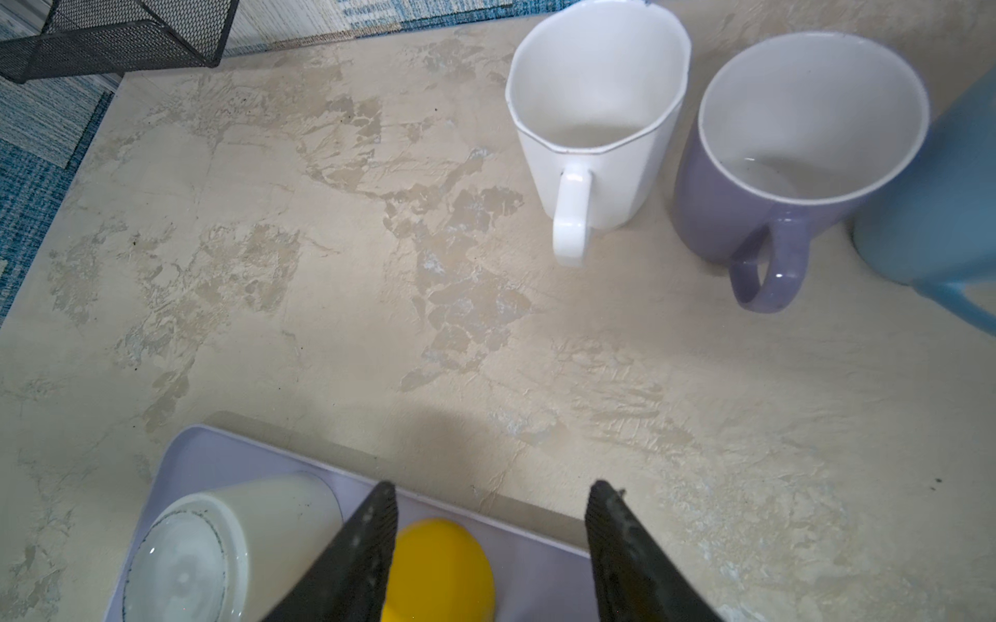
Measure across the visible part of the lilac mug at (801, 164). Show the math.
Real size ~ 8.4 cm
Endpoints: (708, 86), (854, 209)
Apparent size = sqrt((854 - 708)**2 + (209 - 86)**2) = 191 px
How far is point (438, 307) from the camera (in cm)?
28.0
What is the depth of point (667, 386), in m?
0.223
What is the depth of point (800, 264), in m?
0.159
